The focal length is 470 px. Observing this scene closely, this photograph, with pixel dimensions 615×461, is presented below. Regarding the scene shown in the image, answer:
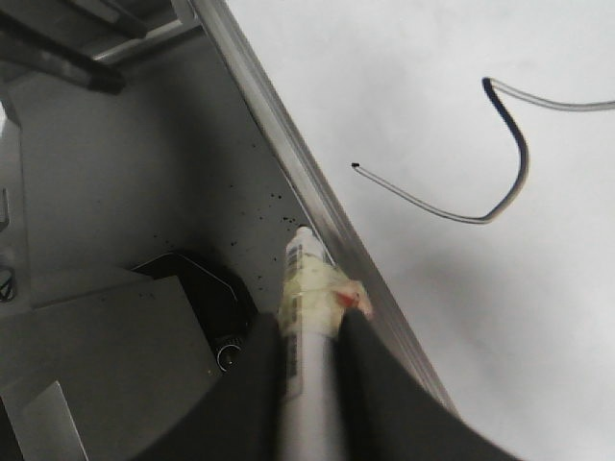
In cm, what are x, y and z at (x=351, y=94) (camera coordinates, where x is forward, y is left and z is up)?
(23.3, -2.0, 6.2)

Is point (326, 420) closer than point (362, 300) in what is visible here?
Yes

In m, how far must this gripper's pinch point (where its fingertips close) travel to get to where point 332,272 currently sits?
0.021

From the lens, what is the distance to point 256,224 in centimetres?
120.7

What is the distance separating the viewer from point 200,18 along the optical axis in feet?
0.951

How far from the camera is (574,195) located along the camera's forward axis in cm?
17.7

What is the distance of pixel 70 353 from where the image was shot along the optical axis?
21.96 inches

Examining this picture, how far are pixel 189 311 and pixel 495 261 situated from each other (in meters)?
0.885

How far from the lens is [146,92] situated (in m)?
1.279

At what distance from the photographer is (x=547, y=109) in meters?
0.177

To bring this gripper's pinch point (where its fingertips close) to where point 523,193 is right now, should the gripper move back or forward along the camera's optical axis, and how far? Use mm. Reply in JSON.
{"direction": "forward", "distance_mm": 71}

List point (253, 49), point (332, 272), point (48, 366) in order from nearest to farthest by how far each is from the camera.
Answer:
point (332, 272), point (253, 49), point (48, 366)

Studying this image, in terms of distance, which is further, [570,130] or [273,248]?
[273,248]

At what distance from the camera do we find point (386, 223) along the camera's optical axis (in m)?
0.233

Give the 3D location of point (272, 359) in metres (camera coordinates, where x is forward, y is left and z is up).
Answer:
(0.090, 0.007, -0.026)

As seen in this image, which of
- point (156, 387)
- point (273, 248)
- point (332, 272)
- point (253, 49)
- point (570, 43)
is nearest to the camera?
point (332, 272)

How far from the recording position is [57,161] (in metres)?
1.244

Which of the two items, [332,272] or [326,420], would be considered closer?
[326,420]

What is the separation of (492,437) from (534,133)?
0.137 metres

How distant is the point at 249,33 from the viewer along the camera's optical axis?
0.888 feet

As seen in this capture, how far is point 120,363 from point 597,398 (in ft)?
1.906

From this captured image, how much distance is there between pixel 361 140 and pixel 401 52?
0.146 feet

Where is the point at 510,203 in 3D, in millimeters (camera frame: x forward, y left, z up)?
(192, -81, 7)

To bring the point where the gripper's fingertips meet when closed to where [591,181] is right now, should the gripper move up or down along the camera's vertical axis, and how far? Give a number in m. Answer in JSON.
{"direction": "up", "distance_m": 0.046}

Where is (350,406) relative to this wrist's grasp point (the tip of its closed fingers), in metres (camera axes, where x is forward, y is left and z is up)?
(-0.030, -0.007, -0.003)

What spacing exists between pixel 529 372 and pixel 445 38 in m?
0.145

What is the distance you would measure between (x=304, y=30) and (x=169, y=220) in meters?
1.039
